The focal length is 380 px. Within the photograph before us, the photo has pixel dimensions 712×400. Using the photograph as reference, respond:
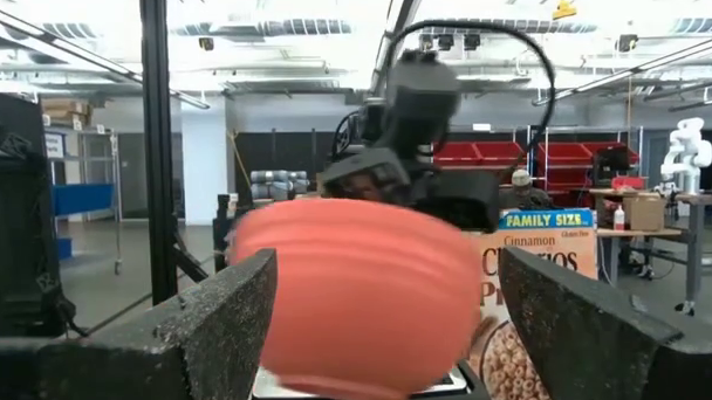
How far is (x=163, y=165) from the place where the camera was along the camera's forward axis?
63.6 cm

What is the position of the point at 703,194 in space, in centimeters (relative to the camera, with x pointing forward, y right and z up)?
(270.8, 247.0, 3.7)

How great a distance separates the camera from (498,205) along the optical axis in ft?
1.030

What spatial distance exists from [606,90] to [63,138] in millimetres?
5944

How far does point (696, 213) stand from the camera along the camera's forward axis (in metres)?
2.830

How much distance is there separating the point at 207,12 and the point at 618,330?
414.3 centimetres

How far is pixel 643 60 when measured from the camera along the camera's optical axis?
4282 millimetres

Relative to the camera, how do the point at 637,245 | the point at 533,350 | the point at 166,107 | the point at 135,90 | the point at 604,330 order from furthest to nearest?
the point at 135,90 > the point at 637,245 > the point at 166,107 > the point at 533,350 > the point at 604,330

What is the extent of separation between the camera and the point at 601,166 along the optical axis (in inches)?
144.19

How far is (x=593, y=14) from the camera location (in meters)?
3.546

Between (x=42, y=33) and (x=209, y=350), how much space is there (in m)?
4.547

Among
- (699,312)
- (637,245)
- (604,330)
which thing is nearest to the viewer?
(604,330)

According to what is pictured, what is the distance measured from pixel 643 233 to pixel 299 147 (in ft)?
10.763

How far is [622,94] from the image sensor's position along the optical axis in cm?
465.9

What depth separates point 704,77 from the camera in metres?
4.522

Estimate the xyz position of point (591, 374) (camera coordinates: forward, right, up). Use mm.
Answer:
(73, 45, -33)

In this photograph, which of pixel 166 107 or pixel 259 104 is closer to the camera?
pixel 166 107

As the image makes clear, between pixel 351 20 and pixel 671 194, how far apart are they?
2.989m

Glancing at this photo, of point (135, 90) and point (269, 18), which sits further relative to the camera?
point (135, 90)

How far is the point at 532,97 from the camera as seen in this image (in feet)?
15.117

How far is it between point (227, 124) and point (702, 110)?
19.106ft

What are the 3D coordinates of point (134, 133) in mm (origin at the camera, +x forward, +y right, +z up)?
(4490, -2666, 794)

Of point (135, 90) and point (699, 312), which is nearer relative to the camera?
point (699, 312)
